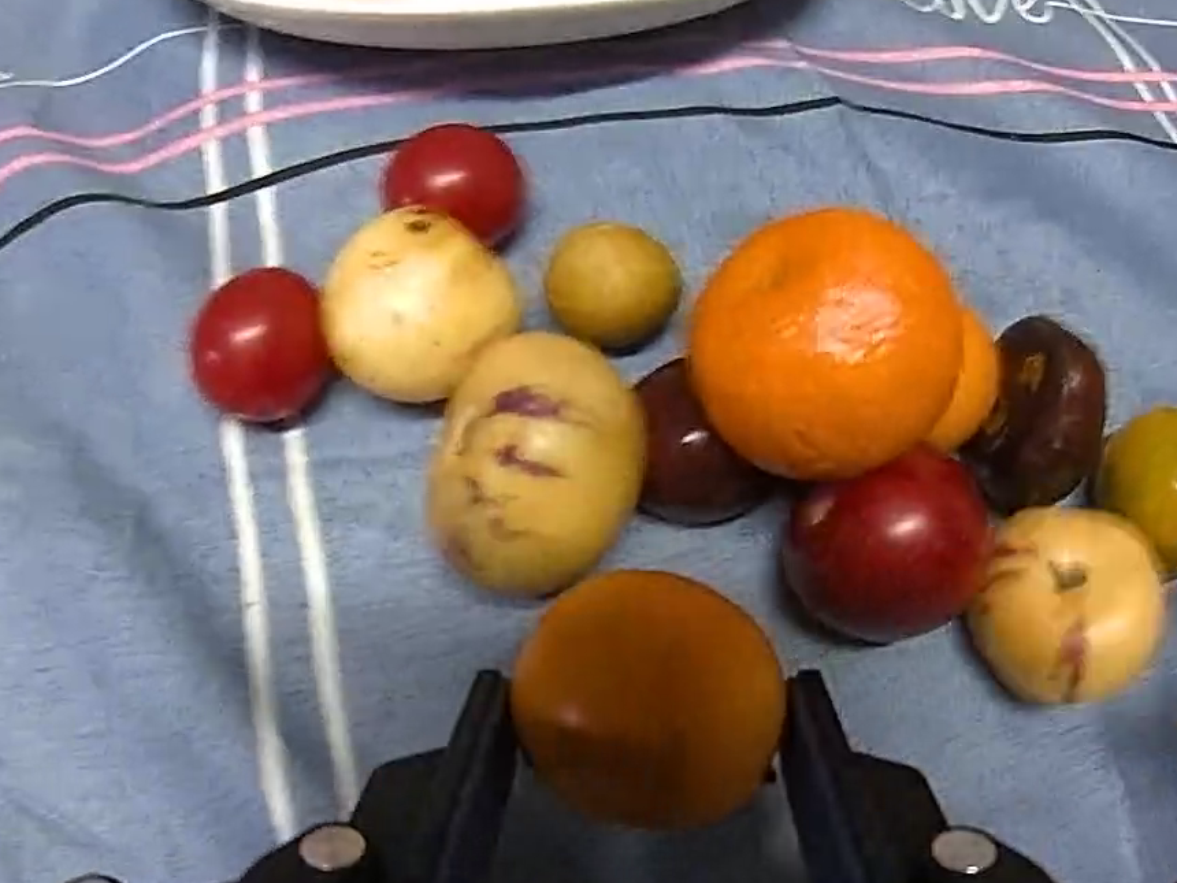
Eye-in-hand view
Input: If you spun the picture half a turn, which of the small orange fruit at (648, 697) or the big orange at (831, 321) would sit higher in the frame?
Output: The small orange fruit
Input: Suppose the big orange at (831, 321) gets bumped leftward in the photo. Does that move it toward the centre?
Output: Yes
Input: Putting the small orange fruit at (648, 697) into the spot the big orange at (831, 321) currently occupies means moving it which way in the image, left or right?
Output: Right
